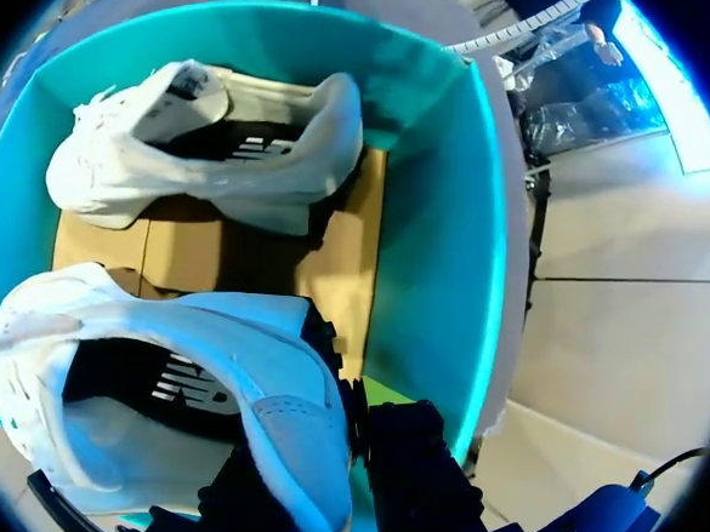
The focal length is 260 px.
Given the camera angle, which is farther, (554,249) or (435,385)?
(554,249)

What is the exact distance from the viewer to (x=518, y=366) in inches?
43.86

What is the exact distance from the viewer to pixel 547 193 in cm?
136.3

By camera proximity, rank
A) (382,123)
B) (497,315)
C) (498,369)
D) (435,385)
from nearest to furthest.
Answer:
(497,315), (435,385), (382,123), (498,369)

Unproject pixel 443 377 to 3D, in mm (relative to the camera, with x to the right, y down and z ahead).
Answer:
(46, 57, 118)

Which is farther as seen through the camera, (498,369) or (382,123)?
(498,369)

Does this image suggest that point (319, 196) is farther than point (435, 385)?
Yes

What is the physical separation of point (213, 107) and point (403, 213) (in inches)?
6.34

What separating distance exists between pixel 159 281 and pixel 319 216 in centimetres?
15.0

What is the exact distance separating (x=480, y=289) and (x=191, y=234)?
0.212 metres

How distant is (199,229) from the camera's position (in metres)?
0.186

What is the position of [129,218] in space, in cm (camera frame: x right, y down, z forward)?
(-19.4, -4.5, 15.5)

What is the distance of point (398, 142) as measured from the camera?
216 mm

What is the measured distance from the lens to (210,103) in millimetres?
124

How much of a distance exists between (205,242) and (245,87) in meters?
0.127

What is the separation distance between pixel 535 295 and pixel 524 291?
3.954 ft

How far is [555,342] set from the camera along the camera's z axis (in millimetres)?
942

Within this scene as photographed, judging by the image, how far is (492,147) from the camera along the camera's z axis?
0.108m

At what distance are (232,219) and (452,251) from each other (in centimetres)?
17.0

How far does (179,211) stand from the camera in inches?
7.12

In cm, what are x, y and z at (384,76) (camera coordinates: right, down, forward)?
(2.2, -13.0, 14.0)

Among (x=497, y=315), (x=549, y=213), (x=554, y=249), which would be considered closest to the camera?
(x=497, y=315)

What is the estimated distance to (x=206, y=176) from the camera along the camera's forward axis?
110 mm
